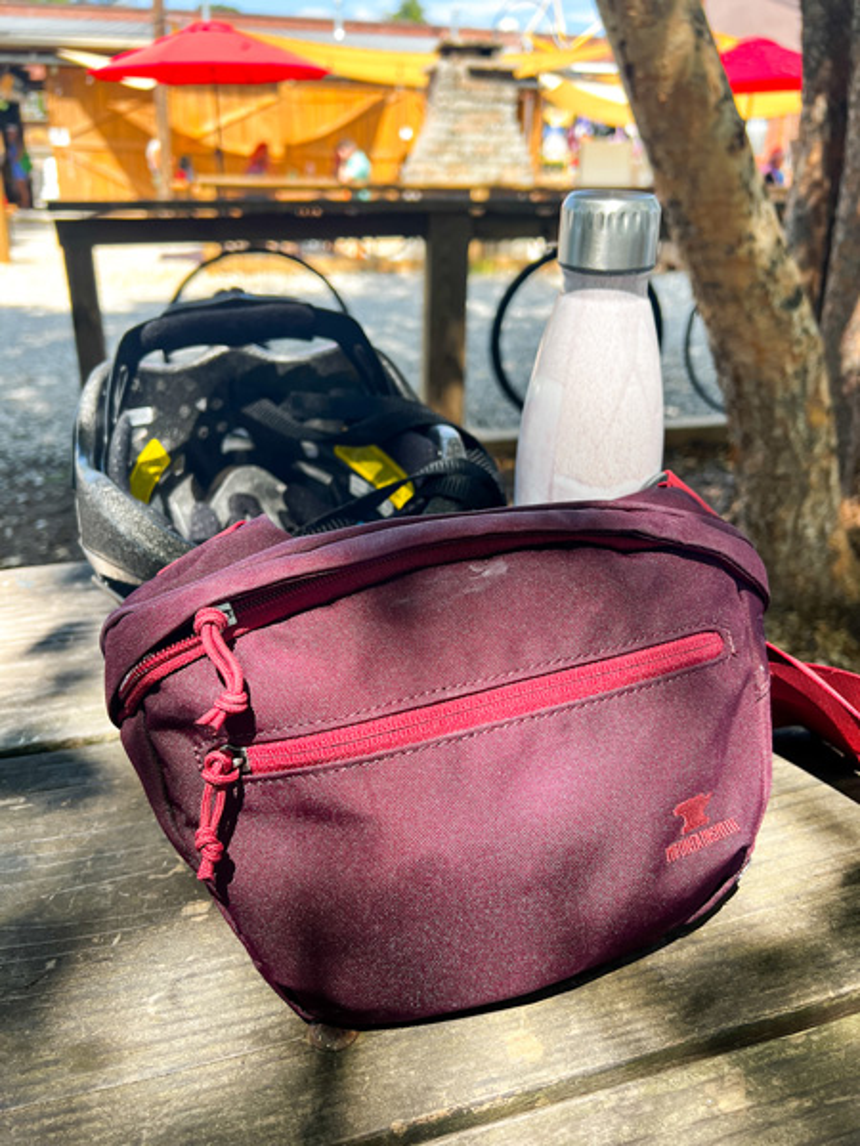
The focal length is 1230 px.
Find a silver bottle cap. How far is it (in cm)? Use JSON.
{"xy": [608, 232], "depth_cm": 55.5}
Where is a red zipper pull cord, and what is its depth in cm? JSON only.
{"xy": [213, 808], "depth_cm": 42.9}
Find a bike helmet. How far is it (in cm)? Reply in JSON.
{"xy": [255, 436], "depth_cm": 87.4}
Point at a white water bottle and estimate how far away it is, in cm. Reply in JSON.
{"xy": [595, 360], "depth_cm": 57.7}
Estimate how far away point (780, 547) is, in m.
0.953
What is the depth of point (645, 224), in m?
0.557
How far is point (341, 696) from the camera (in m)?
0.430
